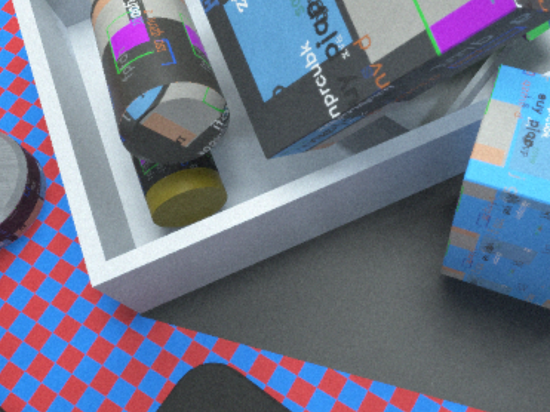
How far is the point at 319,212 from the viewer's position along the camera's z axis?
0.410m

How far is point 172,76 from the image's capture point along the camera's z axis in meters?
0.362

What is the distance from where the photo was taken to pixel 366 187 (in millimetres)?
402

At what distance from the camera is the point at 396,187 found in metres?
0.421

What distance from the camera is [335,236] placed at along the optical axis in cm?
44.4

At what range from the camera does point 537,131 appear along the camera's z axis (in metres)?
0.277

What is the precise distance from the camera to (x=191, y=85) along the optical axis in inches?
14.27

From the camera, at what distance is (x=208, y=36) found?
1.696 feet

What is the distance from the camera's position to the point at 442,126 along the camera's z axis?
1.238 ft
